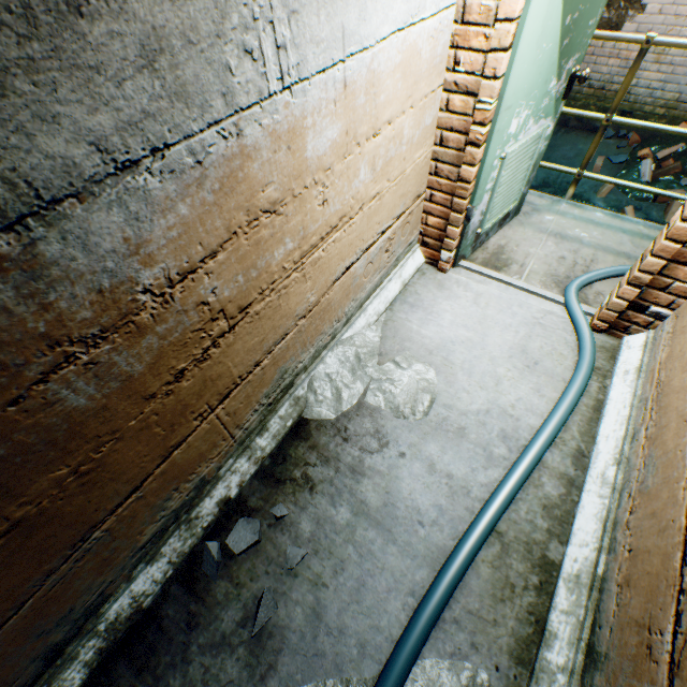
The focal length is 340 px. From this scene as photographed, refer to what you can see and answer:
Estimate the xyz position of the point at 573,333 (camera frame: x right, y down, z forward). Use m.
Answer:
(1.64, -0.07, 2.45)

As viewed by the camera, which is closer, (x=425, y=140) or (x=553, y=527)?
(x=553, y=527)

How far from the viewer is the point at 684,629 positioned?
99 cm

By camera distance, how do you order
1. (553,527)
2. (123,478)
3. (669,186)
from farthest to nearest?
1. (669,186)
2. (553,527)
3. (123,478)

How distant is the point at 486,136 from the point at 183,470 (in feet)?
8.08

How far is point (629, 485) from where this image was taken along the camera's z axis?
161 cm

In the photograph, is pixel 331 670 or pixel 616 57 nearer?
pixel 331 670

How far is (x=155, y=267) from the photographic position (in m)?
0.98

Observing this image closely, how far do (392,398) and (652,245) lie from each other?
1.75 metres

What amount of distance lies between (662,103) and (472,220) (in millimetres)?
4799

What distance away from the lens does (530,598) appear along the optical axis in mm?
1571

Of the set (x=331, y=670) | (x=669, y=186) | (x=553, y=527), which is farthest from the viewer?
(x=669, y=186)

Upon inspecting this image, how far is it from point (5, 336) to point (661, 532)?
210 centimetres

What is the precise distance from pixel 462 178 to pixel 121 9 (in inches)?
79.6

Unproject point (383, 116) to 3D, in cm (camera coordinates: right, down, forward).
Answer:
(19, -106, 161)

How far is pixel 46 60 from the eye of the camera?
62cm

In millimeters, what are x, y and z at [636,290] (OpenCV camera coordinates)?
(1788, -325, 2100)

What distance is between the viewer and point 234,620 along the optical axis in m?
1.56

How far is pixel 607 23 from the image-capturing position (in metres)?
4.55

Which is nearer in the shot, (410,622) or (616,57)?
(410,622)

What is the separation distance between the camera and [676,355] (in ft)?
5.88

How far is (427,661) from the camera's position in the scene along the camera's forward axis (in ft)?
4.77

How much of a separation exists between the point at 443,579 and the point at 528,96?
272cm
